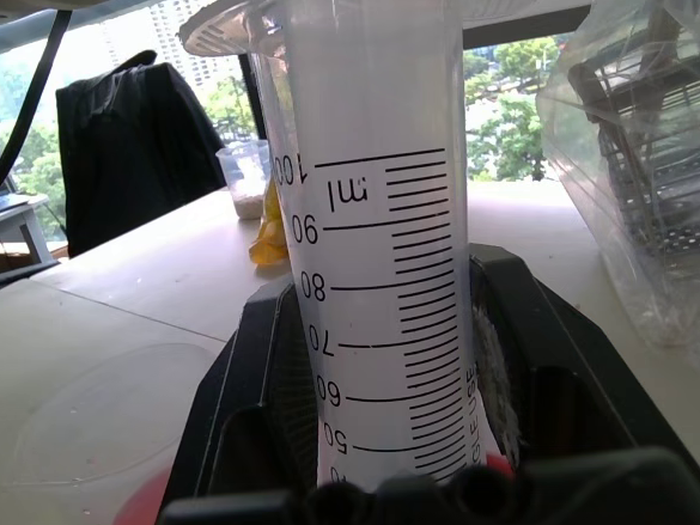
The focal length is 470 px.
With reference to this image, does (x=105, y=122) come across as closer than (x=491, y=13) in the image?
No

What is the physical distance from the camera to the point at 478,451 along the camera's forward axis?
0.302 ft

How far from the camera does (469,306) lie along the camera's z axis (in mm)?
85

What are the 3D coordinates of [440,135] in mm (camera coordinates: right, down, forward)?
(14, -20, 74)

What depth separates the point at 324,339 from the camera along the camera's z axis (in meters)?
0.083

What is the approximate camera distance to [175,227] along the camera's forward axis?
2.130 feet

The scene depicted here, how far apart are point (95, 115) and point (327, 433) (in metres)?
1.085

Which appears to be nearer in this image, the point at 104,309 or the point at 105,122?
the point at 104,309

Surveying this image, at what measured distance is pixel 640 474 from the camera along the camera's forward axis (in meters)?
0.058

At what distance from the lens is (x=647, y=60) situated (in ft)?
0.870

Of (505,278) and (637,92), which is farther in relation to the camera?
(637,92)

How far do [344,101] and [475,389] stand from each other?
0.186ft

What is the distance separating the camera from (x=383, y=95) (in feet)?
0.235

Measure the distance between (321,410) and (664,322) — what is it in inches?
11.21

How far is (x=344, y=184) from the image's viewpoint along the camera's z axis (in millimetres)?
74

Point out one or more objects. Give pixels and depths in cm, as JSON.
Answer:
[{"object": "graduated barrel", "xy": [383, 263], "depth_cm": 7.6}]

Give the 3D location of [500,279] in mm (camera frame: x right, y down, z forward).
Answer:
(24, 3, 75)
